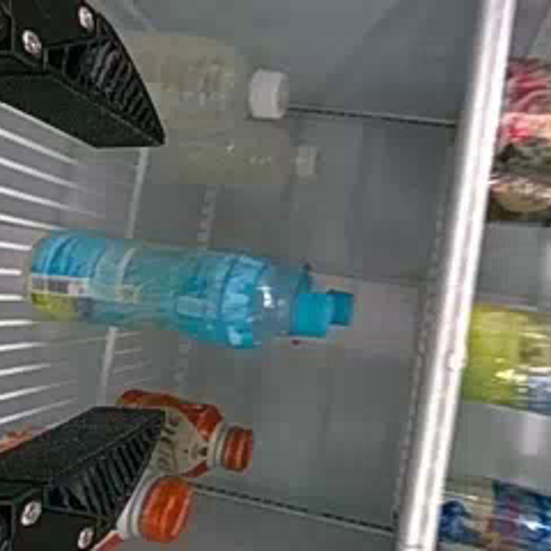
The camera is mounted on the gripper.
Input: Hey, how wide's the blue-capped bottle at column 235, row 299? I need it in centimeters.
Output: Looks like 5 cm.
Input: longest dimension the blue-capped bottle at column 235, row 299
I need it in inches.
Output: Approximately 10 in.
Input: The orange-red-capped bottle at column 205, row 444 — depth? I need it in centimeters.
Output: Roughly 44 cm.
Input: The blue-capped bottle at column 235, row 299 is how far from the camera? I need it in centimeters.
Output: 31 cm from the camera.
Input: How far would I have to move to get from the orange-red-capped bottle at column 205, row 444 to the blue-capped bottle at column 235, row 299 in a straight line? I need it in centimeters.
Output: My estimate is 19 cm.
